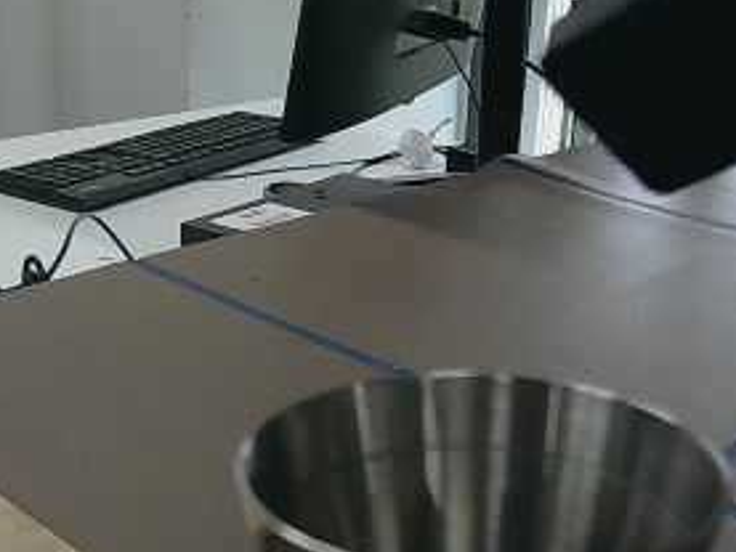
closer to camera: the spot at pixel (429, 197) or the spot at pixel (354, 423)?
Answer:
The spot at pixel (354, 423)
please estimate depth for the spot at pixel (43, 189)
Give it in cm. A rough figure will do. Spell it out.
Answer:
One hundred twenty-seven centimetres
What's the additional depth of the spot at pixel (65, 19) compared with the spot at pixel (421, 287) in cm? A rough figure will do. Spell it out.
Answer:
One hundred eighty-two centimetres
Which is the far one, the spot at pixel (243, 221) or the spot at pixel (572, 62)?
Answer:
The spot at pixel (243, 221)
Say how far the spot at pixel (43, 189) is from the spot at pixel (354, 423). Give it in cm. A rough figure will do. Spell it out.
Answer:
One hundred seven centimetres
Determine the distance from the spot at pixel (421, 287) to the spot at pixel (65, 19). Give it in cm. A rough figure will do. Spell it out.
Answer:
Two hundred two centimetres
